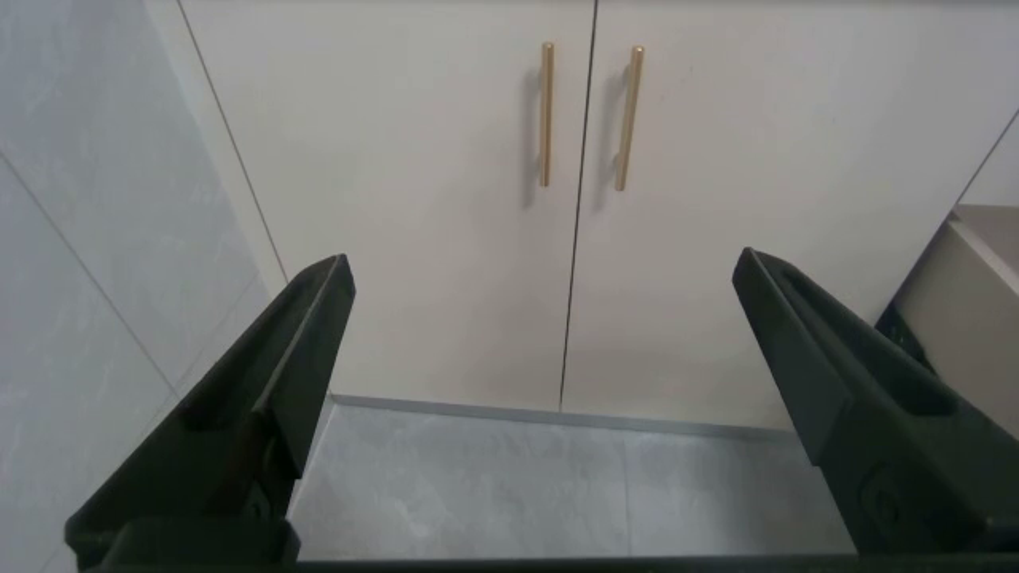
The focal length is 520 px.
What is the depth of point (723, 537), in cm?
81.3
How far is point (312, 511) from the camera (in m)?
0.85
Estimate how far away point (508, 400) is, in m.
0.86
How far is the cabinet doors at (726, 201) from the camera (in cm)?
56.8
